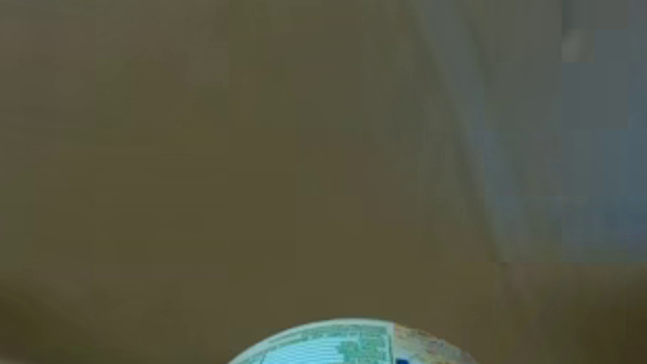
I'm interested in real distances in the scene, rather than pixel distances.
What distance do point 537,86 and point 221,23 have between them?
0.121 m

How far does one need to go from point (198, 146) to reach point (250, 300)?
118 mm

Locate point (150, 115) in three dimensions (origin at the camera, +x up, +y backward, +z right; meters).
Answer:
(0.030, -0.322, -0.080)

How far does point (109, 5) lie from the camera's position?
28.5 cm

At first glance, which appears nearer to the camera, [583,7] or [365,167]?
[583,7]

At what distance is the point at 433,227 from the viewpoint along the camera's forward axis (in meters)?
0.291

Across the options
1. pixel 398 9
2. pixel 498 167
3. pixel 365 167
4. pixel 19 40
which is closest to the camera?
pixel 398 9

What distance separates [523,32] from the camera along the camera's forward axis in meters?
0.216

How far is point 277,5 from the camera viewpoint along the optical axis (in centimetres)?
24.8

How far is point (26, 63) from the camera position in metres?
0.337

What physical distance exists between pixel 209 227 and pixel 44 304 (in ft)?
0.816

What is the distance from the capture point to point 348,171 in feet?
0.954

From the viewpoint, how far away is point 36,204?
0.432 meters

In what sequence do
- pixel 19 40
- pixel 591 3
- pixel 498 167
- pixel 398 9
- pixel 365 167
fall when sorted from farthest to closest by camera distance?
pixel 19 40
pixel 365 167
pixel 498 167
pixel 398 9
pixel 591 3

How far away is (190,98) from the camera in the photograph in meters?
0.302

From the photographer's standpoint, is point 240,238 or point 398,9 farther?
point 240,238

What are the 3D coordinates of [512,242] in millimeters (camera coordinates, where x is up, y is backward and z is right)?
(-25, -277, 79)

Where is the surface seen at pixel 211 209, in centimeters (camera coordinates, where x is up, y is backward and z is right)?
(-1.4, -35.3, -5.8)

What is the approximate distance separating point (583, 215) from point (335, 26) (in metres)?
0.117

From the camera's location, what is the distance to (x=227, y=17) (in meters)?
0.263

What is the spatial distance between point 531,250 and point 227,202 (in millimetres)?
151
